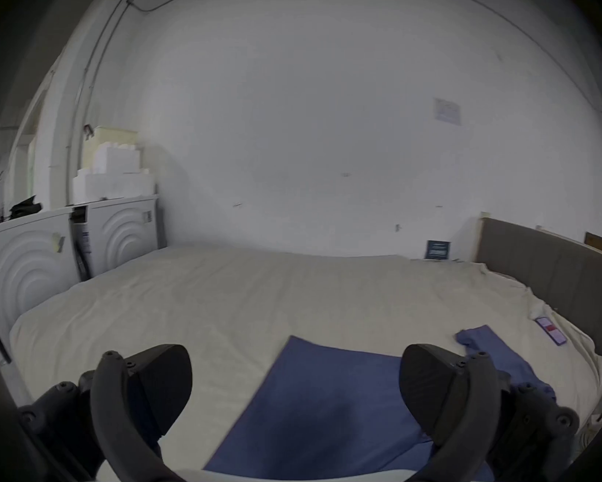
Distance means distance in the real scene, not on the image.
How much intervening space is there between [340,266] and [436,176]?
0.815m

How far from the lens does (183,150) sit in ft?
3.948

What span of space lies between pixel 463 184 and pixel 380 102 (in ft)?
2.365

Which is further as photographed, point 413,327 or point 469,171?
point 469,171

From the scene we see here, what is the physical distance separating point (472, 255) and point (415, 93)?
108.7 centimetres

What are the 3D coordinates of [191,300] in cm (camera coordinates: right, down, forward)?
(-34.3, 18.4, 57.5)

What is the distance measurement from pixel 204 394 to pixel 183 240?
129.3 cm

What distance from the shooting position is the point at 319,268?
3.064 ft

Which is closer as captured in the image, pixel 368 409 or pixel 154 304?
pixel 368 409

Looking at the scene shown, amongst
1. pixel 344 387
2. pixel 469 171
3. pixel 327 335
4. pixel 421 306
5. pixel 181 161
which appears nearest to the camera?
pixel 344 387

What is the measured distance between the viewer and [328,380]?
0.333 m

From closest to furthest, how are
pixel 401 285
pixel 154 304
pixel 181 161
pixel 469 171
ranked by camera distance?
pixel 154 304 < pixel 401 285 < pixel 469 171 < pixel 181 161

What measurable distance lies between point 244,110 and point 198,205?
2.258ft

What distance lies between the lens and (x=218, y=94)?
109.0 cm

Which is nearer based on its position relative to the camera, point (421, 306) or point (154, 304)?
point (154, 304)

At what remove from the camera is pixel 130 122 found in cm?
119.7

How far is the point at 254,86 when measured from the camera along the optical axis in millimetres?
1058

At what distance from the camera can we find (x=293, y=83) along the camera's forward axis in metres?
1.030

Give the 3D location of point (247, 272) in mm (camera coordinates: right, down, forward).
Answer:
(-222, 131, 842)

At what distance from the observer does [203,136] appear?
45.95 inches

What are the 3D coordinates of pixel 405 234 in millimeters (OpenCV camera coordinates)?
(628, -41, 1150)

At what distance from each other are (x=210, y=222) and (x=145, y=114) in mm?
1148

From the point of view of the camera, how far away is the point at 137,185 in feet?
3.382
